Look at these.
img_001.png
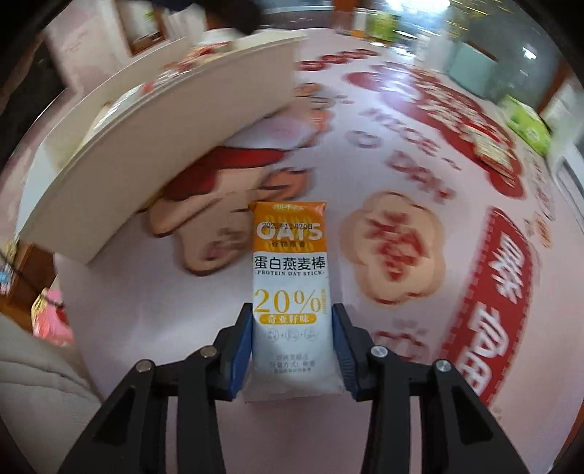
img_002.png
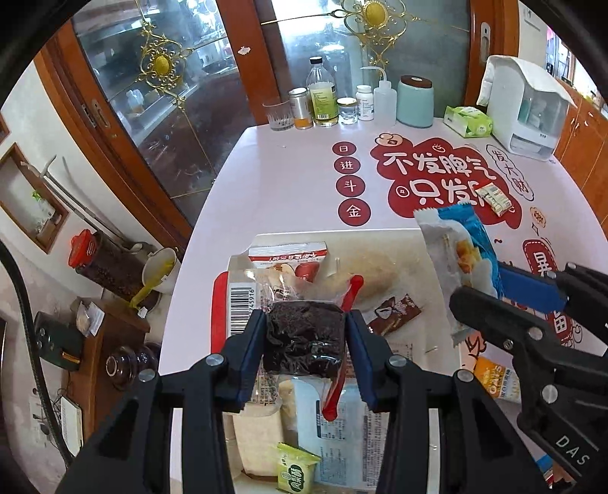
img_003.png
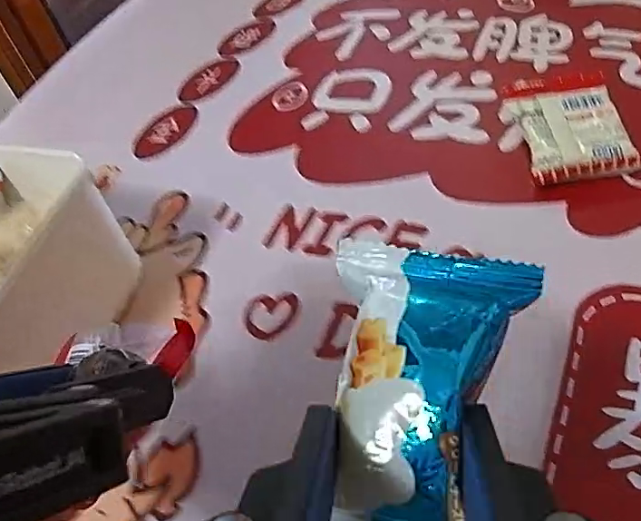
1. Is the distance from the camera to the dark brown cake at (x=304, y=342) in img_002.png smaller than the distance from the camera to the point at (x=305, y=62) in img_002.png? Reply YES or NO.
YES
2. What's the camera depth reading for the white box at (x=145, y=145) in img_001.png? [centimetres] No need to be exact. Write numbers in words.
thirteen centimetres
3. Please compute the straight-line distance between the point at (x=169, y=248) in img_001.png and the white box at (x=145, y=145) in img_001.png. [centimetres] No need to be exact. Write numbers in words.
eight centimetres
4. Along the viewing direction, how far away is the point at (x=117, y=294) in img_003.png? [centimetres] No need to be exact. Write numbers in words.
thirty-one centimetres
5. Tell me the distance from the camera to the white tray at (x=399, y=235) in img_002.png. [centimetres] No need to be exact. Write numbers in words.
twenty-five centimetres
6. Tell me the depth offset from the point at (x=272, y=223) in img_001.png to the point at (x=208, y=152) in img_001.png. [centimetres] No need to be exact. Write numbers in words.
five centimetres
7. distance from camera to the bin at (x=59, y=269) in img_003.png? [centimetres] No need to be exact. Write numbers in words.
twenty-seven centimetres
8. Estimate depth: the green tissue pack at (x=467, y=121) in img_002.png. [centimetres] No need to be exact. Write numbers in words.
forty-three centimetres
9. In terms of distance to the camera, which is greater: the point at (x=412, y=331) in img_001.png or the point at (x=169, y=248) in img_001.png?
the point at (x=169, y=248) in img_001.png
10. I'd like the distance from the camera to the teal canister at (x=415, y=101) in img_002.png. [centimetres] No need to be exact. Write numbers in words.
forty-five centimetres
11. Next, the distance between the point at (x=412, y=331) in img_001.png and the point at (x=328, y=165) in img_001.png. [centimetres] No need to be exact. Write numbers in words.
fourteen centimetres
